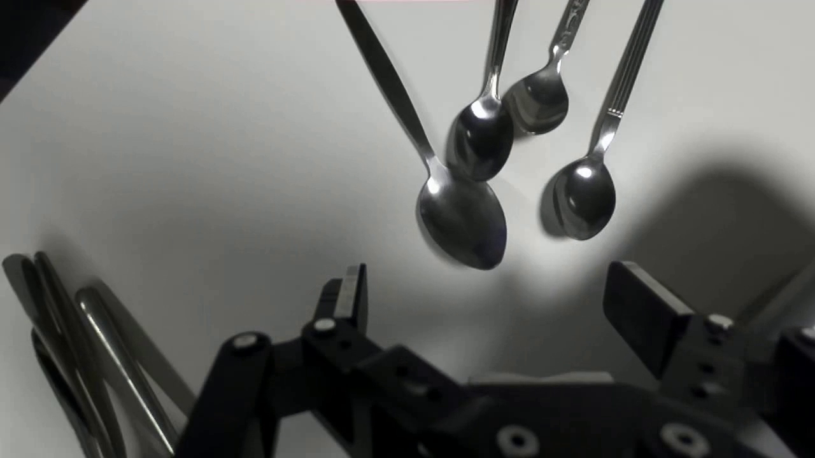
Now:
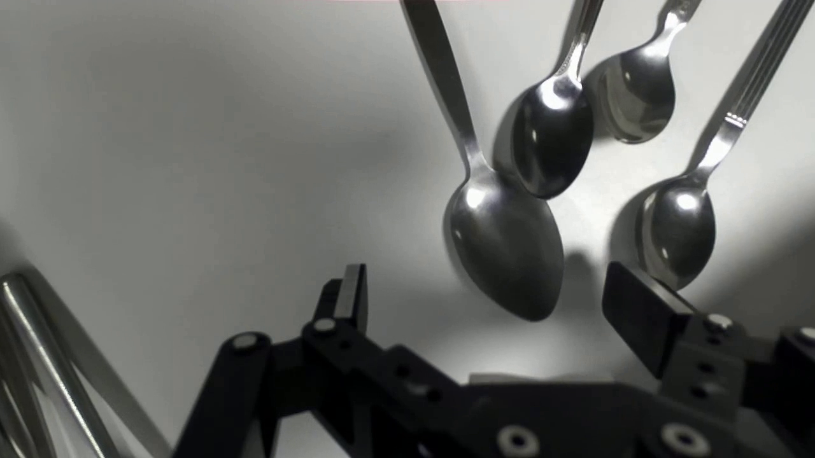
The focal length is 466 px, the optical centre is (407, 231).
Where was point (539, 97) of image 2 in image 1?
[471, 112]
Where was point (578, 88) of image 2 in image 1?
[498, 103]
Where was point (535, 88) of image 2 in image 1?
[467, 107]
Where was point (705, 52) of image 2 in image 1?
[586, 69]
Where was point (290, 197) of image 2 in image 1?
[298, 208]
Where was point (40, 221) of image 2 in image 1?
[108, 250]
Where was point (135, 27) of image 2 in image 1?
[176, 100]
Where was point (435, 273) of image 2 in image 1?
[413, 253]
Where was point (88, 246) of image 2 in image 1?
[146, 265]
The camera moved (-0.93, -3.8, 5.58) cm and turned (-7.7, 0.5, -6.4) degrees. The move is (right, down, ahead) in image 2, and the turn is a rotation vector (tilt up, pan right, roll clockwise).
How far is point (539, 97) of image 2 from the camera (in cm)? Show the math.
Match in image 1: (471, 112)
Lens distortion: small
Corrected for the turn = (471, 112) rotated by (7.7, -0.5, 6.4) degrees = (487, 51)
Disparity in x = 487 - 539 = -52 px
Pixels from centre = 487 - 407 = 80 px
Depth = (focal length * move right - pixels from centre * move ahead) / disparity = (466 * (-0.93) - 80 * 5.58) / (-52) = (-433.38 - 446.4) / (-52) = -879.78 / (-52) = 16.9 cm
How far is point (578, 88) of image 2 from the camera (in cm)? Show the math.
Match in image 1: (498, 103)
Lens distortion: small
Corrected for the turn = (498, 103) rotated by (7.7, -0.5, 6.4) degrees = (516, 45)
Disparity in x = 516 - 578 = -62 px
Pixels from centre = 516 - 407 = 109 px
Depth = (focal length * move right - pixels from centre * move ahead) / disparity = (466 * (-0.93) - 109 * 5.58) / (-62) = (-433.38 - 608.22) / (-62) = -1041.6 / (-62) = 16.8 cm
